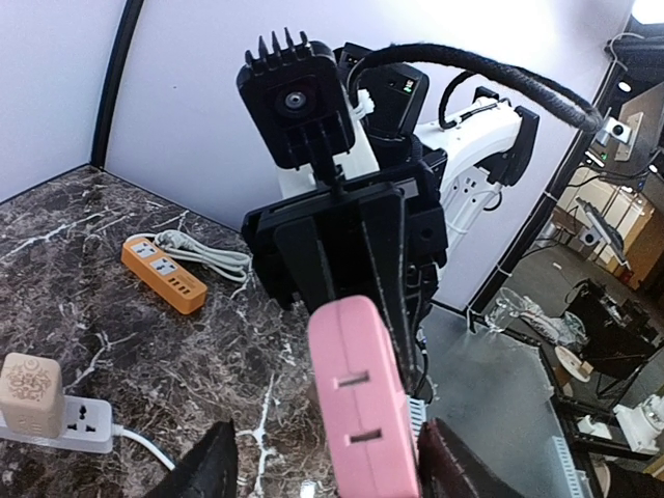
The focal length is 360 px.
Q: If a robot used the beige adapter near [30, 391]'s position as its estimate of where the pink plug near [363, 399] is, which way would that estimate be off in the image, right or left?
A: Left.
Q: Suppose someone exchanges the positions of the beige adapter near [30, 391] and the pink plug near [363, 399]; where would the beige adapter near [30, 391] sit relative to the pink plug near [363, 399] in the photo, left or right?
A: Right.
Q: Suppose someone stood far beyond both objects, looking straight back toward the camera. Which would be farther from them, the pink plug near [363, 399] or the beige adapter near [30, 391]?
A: The pink plug.
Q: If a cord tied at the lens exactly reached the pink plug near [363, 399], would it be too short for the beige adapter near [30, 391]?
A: Yes.
